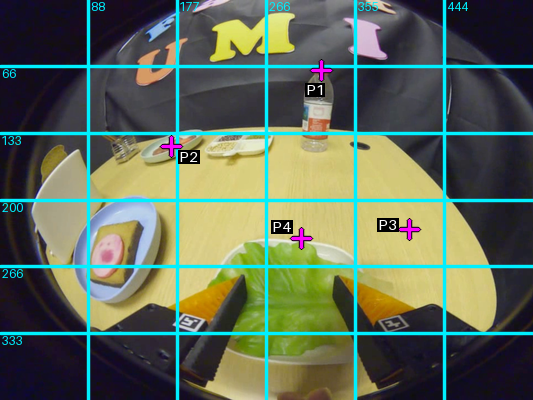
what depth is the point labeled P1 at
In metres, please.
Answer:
Approx. 0.254 m
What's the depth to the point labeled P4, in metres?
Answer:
Approx. 0.203 m
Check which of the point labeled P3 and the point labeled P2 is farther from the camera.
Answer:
The point labeled P2
